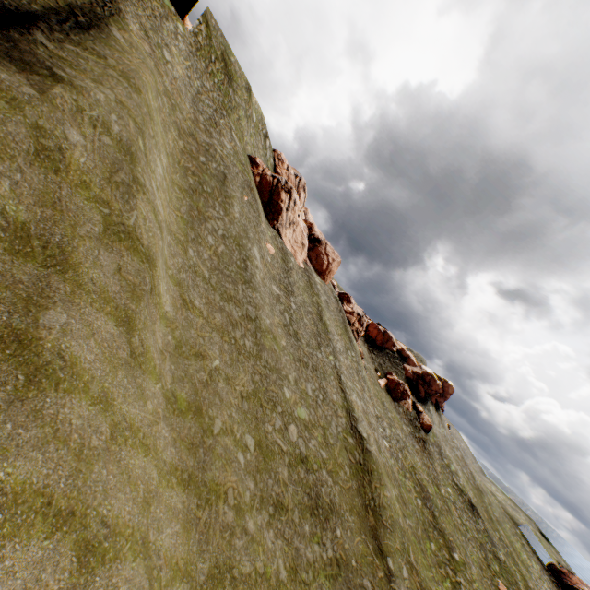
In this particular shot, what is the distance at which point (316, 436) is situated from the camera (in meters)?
27.1

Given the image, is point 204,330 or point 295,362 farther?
point 295,362

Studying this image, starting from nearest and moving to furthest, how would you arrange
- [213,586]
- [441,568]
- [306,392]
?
[213,586]
[306,392]
[441,568]

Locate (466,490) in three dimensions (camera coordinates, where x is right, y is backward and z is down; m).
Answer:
(32.77, -56.53, 37.54)

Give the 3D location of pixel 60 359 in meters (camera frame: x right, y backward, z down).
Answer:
(-6.93, -8.72, 1.89)

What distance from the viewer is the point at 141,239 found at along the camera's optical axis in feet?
46.2

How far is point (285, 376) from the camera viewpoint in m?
27.3

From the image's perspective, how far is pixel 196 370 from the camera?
1761 cm

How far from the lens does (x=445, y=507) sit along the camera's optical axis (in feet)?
152

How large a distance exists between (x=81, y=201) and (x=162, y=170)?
9976 millimetres

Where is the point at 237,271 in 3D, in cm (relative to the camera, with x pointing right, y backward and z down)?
(-524, -2684, -214)

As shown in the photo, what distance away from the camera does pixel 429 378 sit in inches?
2645

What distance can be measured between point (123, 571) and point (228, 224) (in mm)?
24988

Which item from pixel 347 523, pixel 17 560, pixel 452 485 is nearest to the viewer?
pixel 17 560

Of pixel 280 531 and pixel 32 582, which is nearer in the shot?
pixel 32 582

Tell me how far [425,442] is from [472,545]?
15.1 m

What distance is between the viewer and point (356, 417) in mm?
34594

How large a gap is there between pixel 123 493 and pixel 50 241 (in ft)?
28.7

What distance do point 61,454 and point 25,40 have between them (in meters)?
17.1

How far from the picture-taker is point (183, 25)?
1447 inches

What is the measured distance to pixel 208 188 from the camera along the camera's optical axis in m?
28.3

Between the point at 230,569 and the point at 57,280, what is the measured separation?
15.1m

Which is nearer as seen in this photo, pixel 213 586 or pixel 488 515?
pixel 213 586
